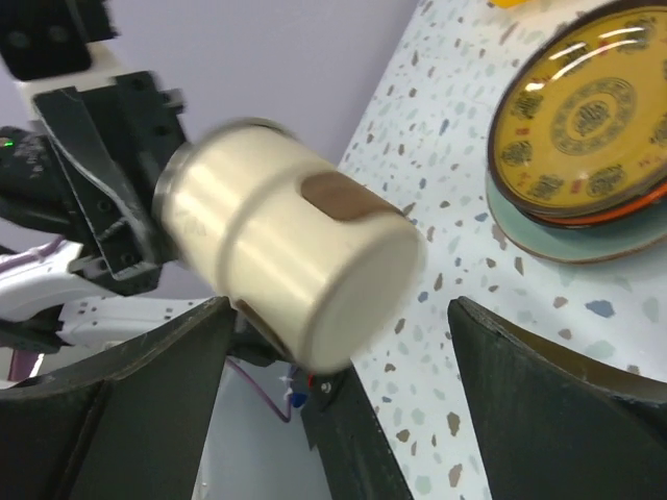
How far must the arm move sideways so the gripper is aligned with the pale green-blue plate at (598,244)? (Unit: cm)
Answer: Right: 16.9 cm
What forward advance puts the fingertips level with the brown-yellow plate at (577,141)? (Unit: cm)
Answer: About 15.8 cm
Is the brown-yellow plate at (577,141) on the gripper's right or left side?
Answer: Right
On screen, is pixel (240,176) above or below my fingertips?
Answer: Above
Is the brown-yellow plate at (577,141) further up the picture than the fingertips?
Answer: Yes
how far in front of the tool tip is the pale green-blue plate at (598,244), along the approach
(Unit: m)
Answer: About 0.094 m
